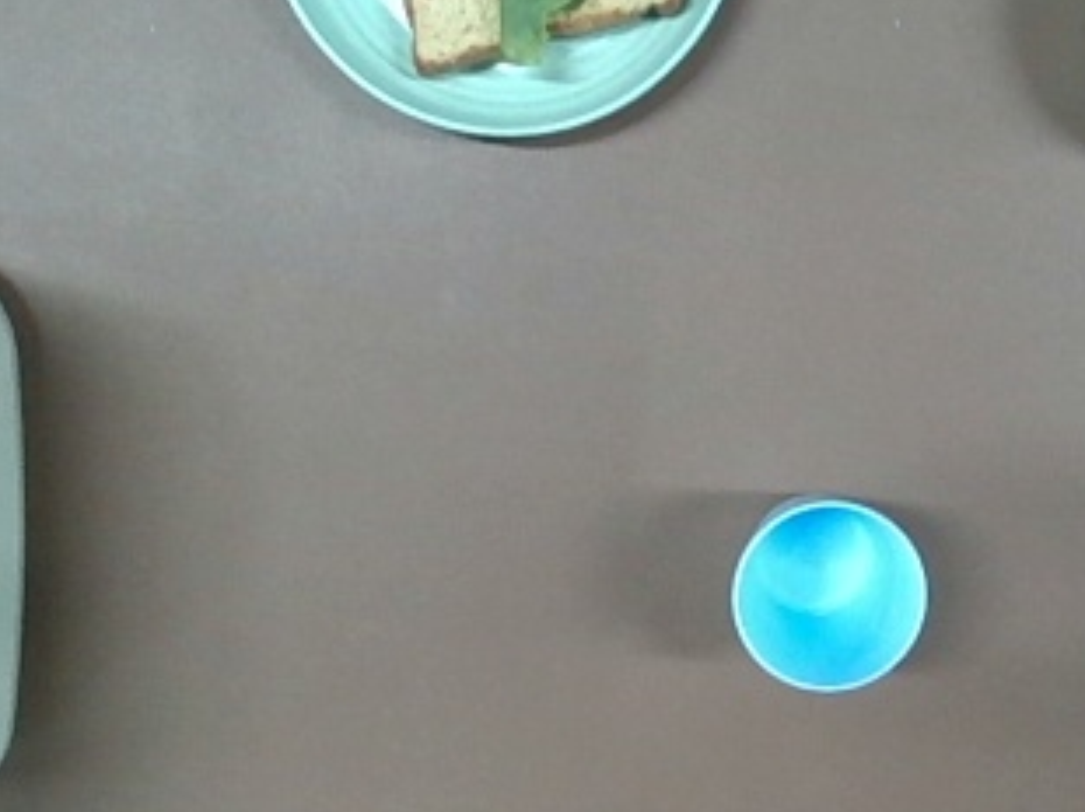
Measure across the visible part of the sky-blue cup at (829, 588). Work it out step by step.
True size ≈ 8.7 cm
Edges: (829, 498), (829, 691)
Size in the image = 691 - 498 = 193 px
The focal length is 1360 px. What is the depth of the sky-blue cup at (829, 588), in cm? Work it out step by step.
Depth = focal length × true size / size in the image = 1360 × 8.7 / 193 = 61.3 cm
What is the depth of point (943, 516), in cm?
62.0
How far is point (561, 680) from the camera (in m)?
0.630
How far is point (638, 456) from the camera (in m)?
0.613
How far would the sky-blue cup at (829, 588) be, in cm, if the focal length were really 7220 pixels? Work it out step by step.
Depth = focal length × true size / size in the image = 7220 × 8.7 / 193 = 325.5 cm
